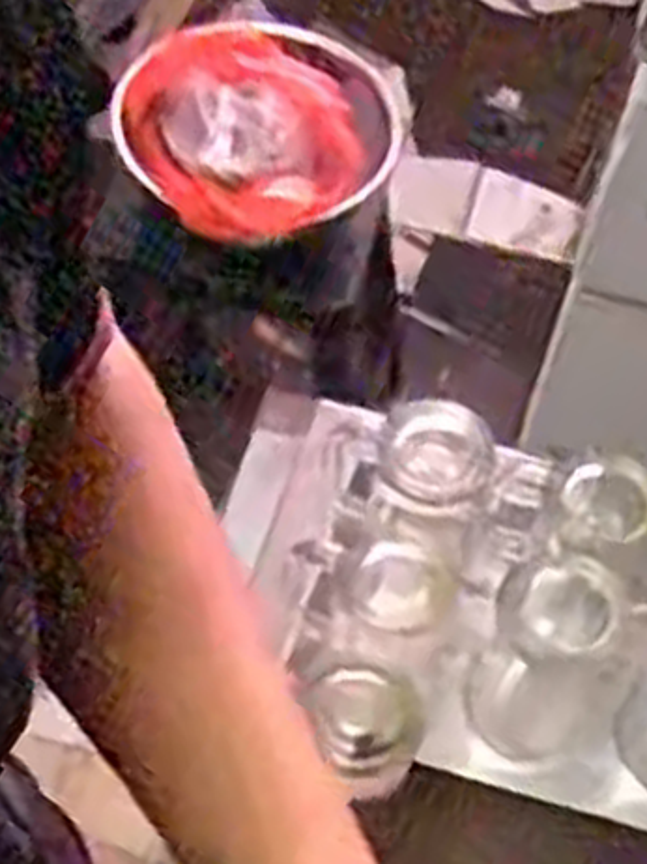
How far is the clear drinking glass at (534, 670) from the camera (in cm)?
87.8
